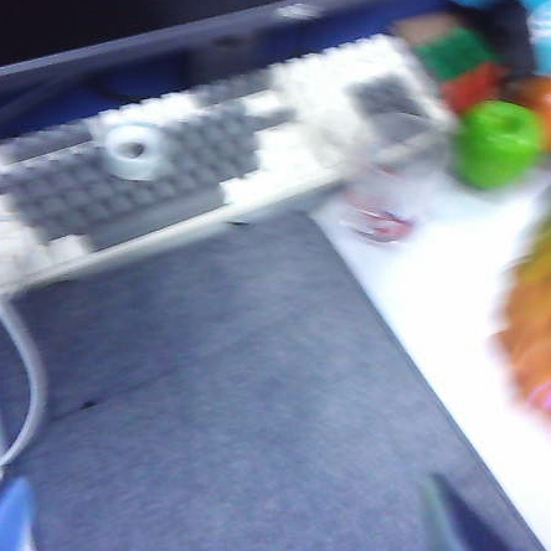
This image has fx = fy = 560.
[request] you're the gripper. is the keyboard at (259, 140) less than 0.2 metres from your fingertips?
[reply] No.
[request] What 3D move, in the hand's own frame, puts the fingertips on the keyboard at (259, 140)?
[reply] Left: 0.011 metres, down: 0.076 metres and forward: 0.426 metres.
